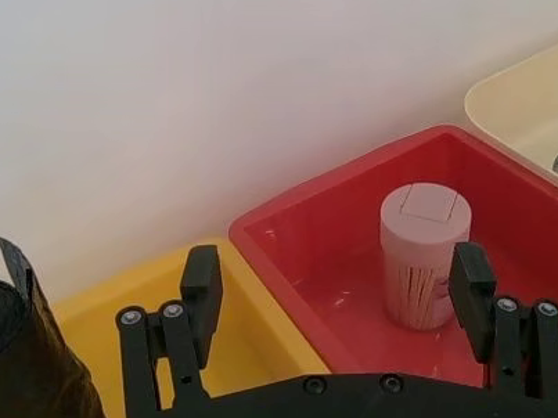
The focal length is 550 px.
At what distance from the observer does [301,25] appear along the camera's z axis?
1.108ft

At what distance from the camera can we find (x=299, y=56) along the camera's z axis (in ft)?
1.143

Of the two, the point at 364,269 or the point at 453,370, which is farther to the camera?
the point at 364,269

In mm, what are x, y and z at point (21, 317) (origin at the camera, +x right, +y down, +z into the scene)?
(-76, 33, 170)

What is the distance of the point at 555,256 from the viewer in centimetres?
32.2

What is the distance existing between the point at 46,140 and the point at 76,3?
73mm

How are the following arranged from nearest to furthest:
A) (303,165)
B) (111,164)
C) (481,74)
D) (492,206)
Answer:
(111,164) → (492,206) → (303,165) → (481,74)

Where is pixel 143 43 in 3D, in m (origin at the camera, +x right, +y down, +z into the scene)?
(-0.071, -0.088, 0.298)

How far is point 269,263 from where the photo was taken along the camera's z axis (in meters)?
0.302

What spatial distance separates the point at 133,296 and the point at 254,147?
12.4 centimetres

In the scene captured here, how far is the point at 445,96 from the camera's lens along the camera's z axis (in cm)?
42.9

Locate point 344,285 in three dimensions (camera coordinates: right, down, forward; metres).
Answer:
(0.045, 0.053, 0.371)

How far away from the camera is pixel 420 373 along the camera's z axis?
1.023ft

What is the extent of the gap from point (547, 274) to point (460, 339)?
7.3 cm

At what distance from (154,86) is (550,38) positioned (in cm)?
34.9

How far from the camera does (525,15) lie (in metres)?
0.429

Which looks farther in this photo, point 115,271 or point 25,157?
point 115,271

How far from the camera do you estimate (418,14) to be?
0.377m

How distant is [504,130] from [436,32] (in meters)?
0.107

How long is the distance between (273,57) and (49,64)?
0.126m

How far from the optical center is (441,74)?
0.416 meters

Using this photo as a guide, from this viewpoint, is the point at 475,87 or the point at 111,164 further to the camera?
the point at 475,87

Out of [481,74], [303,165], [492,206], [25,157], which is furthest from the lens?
[481,74]
